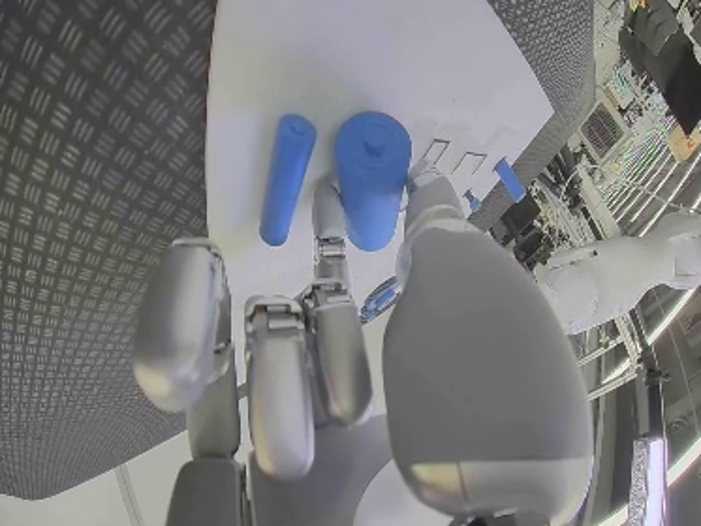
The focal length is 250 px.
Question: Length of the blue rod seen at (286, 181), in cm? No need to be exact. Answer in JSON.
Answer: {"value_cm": 5}

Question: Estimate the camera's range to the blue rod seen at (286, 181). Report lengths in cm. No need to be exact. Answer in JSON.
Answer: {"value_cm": 9}

